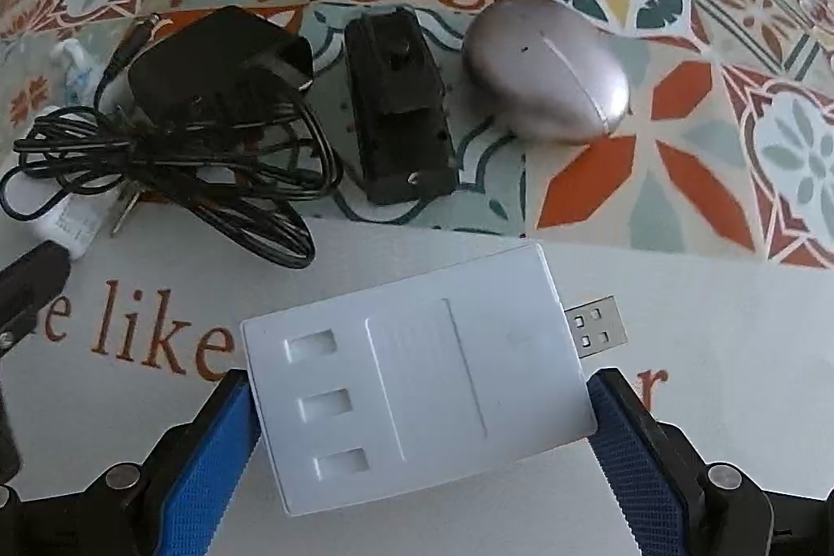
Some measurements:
grip width for the white plastic insert tray @ (408, 385):
0.046 metres
the white plastic insert tray @ (408, 385) depth:
0.106 metres
